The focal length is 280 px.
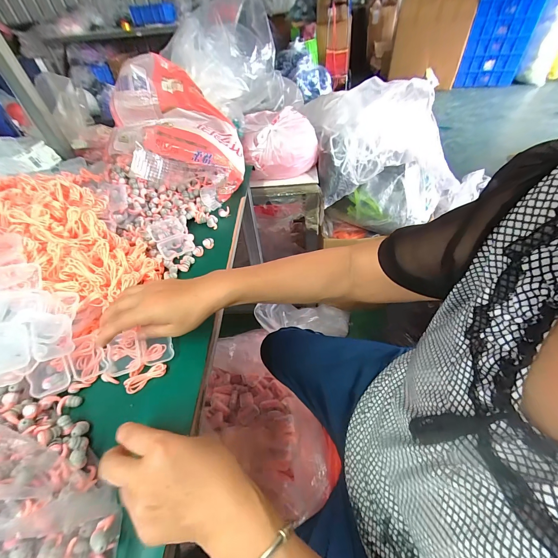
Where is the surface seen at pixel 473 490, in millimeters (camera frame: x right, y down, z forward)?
(142, 155, 203)

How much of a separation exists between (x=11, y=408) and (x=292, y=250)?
3.842 feet

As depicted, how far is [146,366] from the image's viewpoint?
34.7cm

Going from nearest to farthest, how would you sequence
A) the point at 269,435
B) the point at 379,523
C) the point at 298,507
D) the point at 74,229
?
1. the point at 379,523
2. the point at 74,229
3. the point at 298,507
4. the point at 269,435

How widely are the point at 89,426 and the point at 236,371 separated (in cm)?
53.9

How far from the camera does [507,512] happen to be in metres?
0.177

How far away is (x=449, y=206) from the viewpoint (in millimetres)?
1086

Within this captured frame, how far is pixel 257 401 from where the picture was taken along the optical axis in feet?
2.522

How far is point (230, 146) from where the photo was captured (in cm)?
64.0

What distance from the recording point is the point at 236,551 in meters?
0.202

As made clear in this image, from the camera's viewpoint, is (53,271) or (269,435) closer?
(53,271)

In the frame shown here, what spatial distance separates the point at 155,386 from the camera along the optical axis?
0.341m

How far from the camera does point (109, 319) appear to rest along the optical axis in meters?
0.320

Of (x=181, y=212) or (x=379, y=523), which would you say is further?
(x=181, y=212)

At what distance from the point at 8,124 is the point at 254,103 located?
0.836m

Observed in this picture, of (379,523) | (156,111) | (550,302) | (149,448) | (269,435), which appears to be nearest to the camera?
(550,302)

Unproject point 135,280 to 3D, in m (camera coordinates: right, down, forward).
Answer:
(-0.212, 0.002, 0.410)

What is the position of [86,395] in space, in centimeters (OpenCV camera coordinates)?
(-23.6, 14.2, 33.9)

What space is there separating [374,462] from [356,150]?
732mm

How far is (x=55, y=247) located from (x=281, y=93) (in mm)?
832

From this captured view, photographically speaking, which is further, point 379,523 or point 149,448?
point 379,523

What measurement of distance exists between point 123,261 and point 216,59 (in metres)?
0.762

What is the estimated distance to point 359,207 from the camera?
0.866 meters
